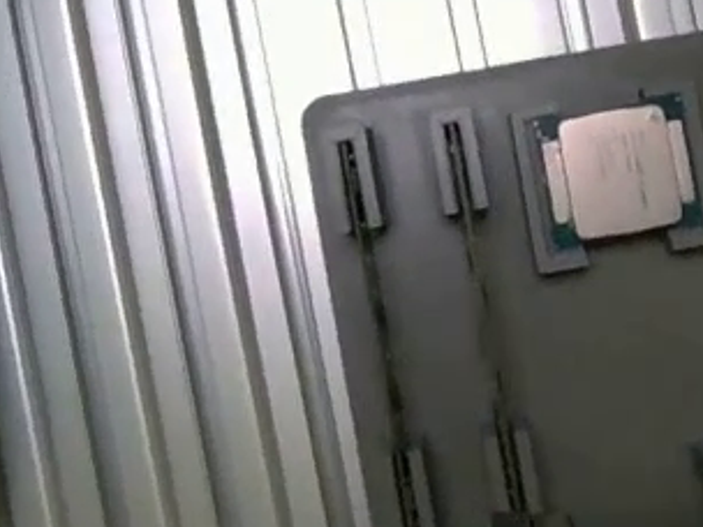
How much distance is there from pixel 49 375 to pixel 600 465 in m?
0.201

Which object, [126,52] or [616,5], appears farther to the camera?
[126,52]

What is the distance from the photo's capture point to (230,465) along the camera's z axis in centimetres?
34.5

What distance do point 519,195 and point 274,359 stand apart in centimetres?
10.7

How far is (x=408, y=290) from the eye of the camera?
32.6 centimetres

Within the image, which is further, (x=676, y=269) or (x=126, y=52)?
(x=126, y=52)

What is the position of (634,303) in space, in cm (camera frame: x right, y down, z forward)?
(10.1, 1.4, 31.7)

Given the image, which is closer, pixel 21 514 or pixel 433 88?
pixel 433 88

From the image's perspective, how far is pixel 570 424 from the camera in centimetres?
32.2

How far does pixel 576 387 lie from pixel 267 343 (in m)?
0.113

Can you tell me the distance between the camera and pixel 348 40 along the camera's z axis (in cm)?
33.3

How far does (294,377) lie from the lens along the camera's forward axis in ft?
1.112

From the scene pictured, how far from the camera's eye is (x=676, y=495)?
319 mm

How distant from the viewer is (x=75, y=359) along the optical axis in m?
0.348

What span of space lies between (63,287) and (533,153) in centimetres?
17.8

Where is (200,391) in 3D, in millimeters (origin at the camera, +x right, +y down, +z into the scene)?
(-54, 46, 345)

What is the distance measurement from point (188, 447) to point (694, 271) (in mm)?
193

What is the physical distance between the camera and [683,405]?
31.7cm

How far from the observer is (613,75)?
31.4 centimetres

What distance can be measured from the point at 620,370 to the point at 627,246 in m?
0.045

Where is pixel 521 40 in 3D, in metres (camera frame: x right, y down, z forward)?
(0.062, -0.082, 0.324)
